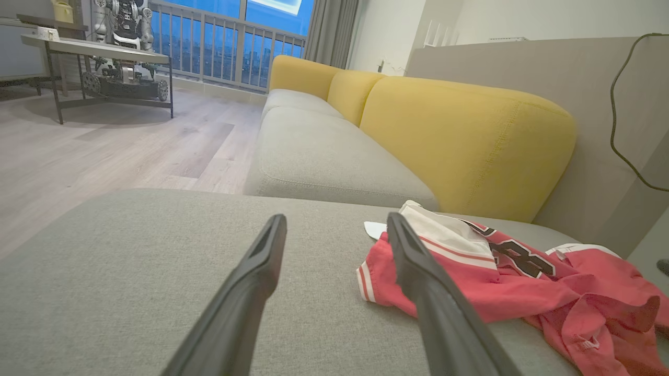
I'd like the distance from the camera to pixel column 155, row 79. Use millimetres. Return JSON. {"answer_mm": 2244}
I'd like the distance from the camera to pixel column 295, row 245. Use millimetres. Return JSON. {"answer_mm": 338}
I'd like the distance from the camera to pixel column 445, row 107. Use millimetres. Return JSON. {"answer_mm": 853}
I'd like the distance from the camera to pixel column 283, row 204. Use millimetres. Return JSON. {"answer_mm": 440}
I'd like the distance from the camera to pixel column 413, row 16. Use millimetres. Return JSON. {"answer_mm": 1701}
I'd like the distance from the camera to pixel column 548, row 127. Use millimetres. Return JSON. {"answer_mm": 633}
